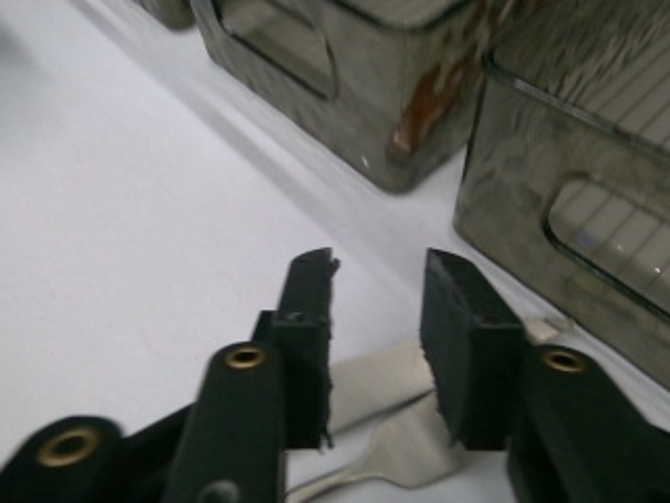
Input: Pixel (581,26) — depth?
Options: 3 inches | 6 inches
Output: 6 inches
Input: Tell me how much more distant pixel (59,47) is than pixel (195,242).
Options: 10 inches | 3 inches | 2 inches | 6 inches
Output: 3 inches
Input: Depth of pixel (377,135) from the viewer?
Options: 3 inches | 14 inches | 7 inches
Output: 7 inches
Input: For this image, determine the depth of pixel (365,219).
Options: 2 inches | 4 inches | 7 inches | 1 inch
Output: 7 inches
